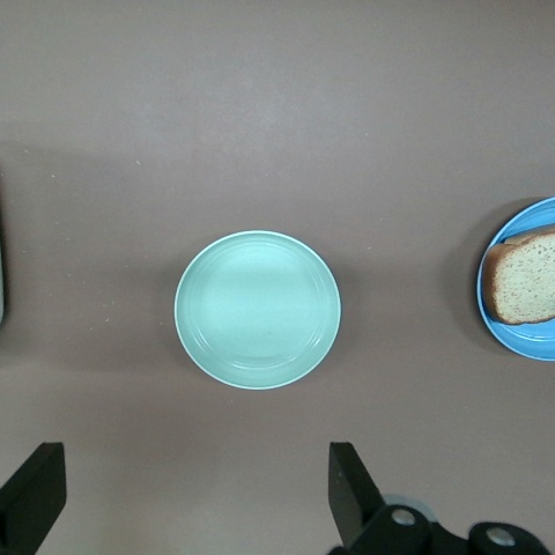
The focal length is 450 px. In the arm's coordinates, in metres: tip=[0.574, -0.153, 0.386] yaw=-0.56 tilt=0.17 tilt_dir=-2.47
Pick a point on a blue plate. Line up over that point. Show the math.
Blue plate: pixel (258, 305)
Going straight down, the gripper lands at: (236, 254)
Gap right in the picture ≈ 0.026 m
Gap up in the picture ≈ -0.065 m
Picture right, in the arm's axes = (cos(yaw), sin(yaw)) = (cos(-0.56), sin(-0.56)) = (0.847, -0.531)
Picture up, in the arm's axes = (-sin(yaw), cos(yaw)) = (0.531, 0.847)
Move = gap right * picture right + gap up * picture up = 0.026 * (0.847, -0.531) + (-0.065) * (0.531, 0.847) = (-0.012, -0.069) m
New position = tip + move = (0.574, -0.153) + (-0.012, -0.069) = (0.562, -0.222) m
Distance to move = sqrt((-0.012)^2 + (-0.069)^2) = 0.070 m
Lined up to begin with (within 0.02 m)? 0.070 >= 0.02, so no
